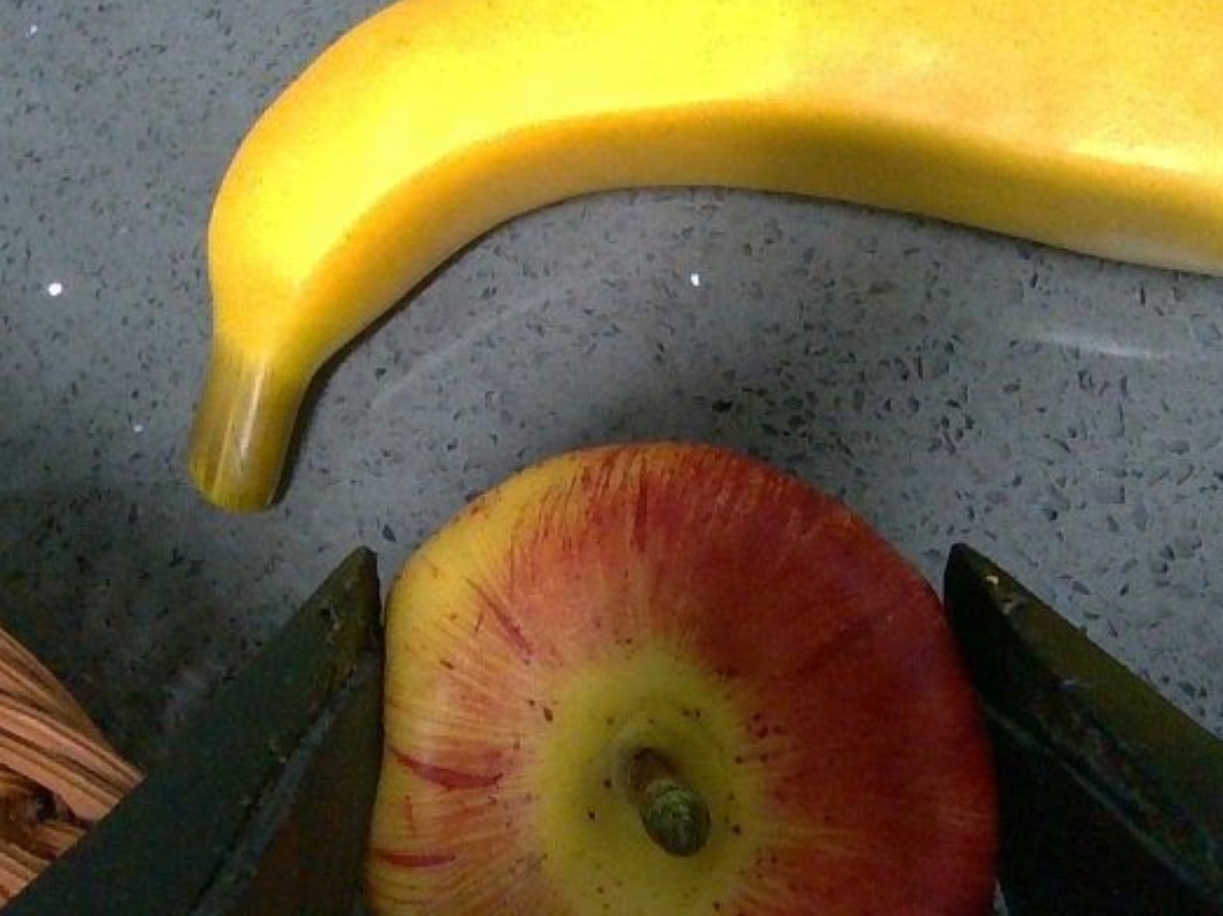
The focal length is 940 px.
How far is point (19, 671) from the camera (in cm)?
10.0
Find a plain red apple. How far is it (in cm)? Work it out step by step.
Position in the image: (680, 694)
Endpoints: (387, 679), (966, 679)
Span in pixels = 966 - 387 = 579 px
True span ~ 5.2 cm
Depth = focal length * true span / span in pixels = 940 * 5.2 / 579 = 8.4 cm
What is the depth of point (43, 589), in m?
0.175
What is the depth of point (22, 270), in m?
0.201
